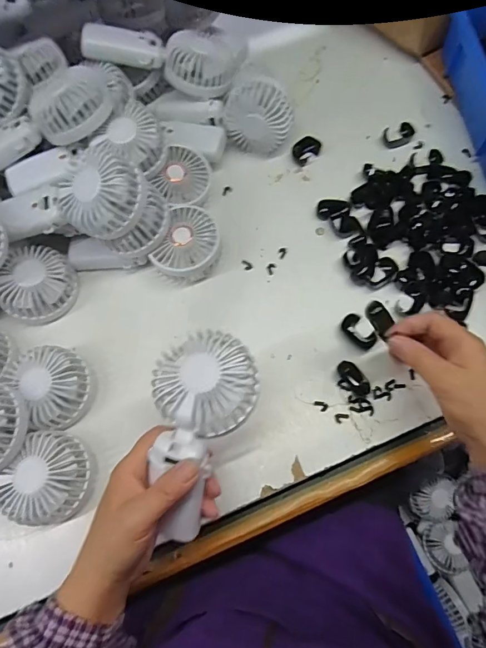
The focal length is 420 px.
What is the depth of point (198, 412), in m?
0.314
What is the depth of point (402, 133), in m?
0.582
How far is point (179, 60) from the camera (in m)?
0.509
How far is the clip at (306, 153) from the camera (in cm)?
56.2
